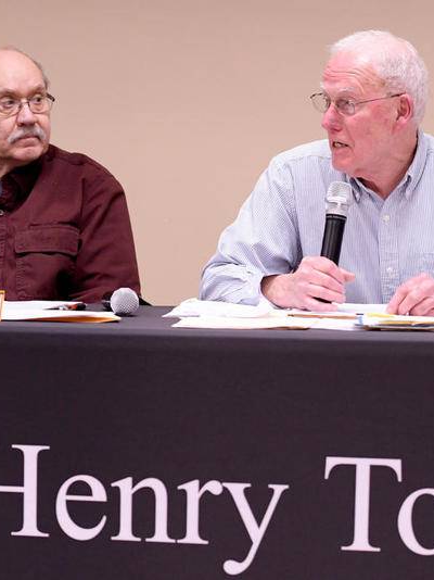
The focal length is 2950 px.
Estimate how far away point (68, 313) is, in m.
4.847
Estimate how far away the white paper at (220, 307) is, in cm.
496.2
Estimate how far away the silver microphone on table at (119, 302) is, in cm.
491.7
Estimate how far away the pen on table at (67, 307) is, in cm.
499.3
